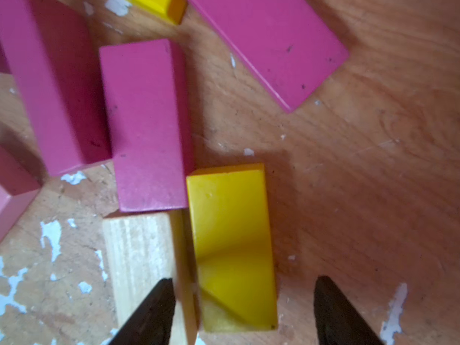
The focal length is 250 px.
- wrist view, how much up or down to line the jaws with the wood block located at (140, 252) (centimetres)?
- Up: 0.6 cm
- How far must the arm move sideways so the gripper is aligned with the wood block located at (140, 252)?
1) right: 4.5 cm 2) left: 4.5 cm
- 2
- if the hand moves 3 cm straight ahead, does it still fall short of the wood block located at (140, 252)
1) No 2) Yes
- 1
